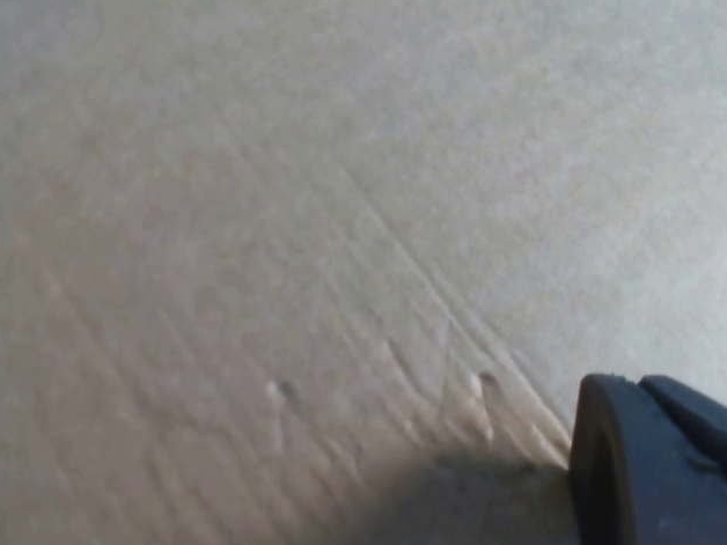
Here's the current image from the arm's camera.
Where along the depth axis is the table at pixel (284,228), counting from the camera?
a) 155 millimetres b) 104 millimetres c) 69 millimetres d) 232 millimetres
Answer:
b
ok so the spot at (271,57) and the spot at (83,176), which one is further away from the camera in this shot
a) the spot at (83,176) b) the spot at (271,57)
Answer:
b
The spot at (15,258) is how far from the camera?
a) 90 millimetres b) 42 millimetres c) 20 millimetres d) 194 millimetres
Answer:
a
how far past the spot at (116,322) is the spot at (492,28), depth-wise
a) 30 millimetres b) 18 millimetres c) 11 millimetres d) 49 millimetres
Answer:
d
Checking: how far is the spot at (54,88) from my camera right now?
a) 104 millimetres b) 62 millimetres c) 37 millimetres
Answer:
a
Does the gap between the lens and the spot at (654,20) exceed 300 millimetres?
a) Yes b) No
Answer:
b
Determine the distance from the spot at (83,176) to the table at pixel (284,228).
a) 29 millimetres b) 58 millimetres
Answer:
a
